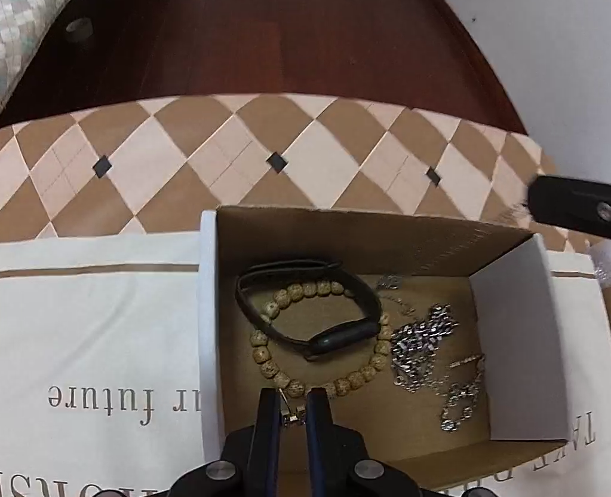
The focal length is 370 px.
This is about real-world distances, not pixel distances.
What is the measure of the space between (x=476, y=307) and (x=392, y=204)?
0.093 metres

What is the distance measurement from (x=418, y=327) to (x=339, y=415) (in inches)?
2.91

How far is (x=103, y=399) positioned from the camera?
164 millimetres

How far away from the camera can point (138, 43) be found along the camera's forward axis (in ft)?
2.990

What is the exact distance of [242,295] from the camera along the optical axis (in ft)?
0.609

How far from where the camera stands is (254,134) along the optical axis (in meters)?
0.252

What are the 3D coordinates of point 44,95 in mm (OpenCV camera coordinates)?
(-717, -466, 777)

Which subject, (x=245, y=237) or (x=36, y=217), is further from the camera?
(x=36, y=217)

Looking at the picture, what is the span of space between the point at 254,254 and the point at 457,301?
141 mm

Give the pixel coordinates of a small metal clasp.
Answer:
(289, 413)

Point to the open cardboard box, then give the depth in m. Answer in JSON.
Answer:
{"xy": [513, 328], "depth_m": 0.193}

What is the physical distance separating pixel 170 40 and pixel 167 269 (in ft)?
3.400

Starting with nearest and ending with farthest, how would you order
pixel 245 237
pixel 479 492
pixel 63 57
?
1. pixel 479 492
2. pixel 245 237
3. pixel 63 57

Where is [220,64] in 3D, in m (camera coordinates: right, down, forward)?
(-0.228, -0.520, 0.915)

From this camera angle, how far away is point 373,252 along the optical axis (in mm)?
194

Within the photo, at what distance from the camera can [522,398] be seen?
0.176 m

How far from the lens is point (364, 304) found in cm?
20.2

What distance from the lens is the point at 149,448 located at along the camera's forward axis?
0.158 meters

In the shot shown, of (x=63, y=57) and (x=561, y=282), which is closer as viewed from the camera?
(x=561, y=282)
